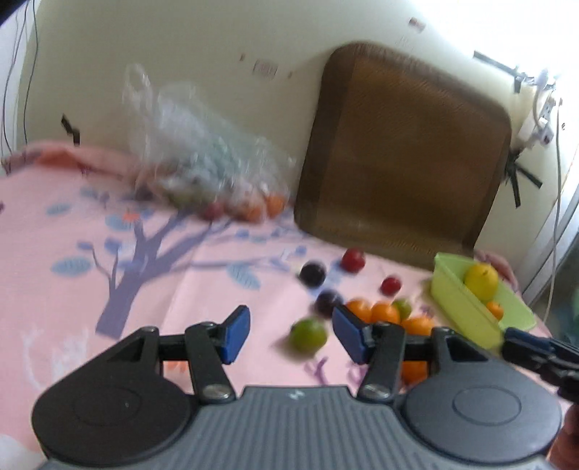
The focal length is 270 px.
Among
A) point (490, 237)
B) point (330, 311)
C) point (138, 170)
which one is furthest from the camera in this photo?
point (490, 237)

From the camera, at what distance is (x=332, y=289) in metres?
0.302

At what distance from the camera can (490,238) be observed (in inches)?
20.00

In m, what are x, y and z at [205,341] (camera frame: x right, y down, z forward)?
(-0.032, 0.033, 0.088)

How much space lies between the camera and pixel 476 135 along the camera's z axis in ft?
1.209

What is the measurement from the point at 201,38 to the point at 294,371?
0.453m

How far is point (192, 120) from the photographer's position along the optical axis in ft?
1.088

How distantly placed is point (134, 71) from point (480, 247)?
737mm

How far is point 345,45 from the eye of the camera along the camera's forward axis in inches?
12.23

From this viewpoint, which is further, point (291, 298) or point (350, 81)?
point (350, 81)

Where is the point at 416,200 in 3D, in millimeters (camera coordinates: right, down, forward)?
(212, -85, 438)

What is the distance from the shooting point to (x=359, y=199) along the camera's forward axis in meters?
0.439

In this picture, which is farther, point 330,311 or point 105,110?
point 105,110

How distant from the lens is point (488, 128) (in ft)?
1.179

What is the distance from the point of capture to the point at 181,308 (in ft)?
0.687

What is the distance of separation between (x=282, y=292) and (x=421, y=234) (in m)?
0.327

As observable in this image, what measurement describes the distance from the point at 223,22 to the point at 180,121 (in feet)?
0.573
